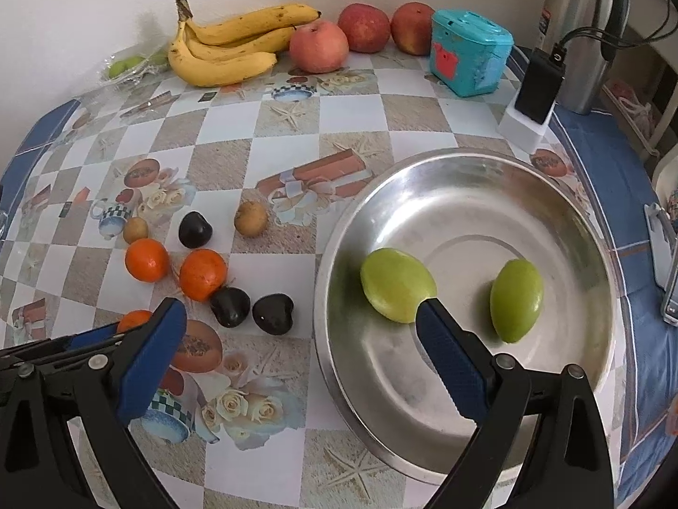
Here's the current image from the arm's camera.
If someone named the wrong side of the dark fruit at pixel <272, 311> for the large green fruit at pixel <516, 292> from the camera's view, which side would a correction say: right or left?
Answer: Right
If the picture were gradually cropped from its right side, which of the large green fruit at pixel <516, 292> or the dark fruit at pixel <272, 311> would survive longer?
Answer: The dark fruit
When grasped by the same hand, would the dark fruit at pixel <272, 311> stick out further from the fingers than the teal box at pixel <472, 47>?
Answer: No
